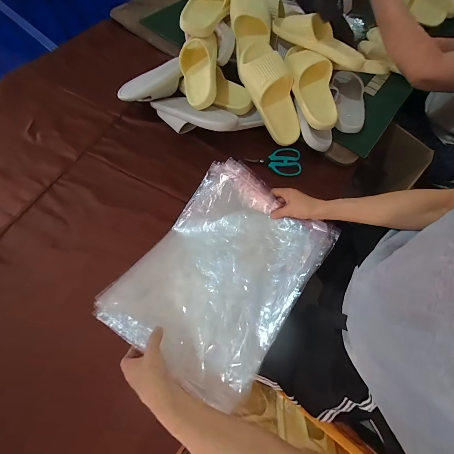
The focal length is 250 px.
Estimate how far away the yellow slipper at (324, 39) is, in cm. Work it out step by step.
Edges: (274, 19), (363, 65)
True span parallel to the image plane ≈ 24.3 cm
Span in pixels = √((363 - 274)² + (65 - 19)²) = 100 px
Distance = focal length · true span / span in pixels = 250 · 24.3 / 100 = 60.8 cm
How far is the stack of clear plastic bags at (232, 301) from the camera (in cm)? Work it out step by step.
Edges: (253, 175), (135, 348)
True span parallel to the image plane ≈ 41.9 cm
Span in pixels = √((253 - 135)² + (348 - 175)²) = 209 px
Distance = focal length · true span / span in pixels = 250 · 41.9 / 209 = 50.1 cm
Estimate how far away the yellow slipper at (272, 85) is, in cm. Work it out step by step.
Edges: (247, 44), (298, 139)
True span parallel to the image plane ≈ 26.6 cm
Span in pixels = √((298 - 247)² + (139 - 44)²) = 108 px
Distance = focal length · true span / span in pixels = 250 · 26.6 / 108 = 61.6 cm
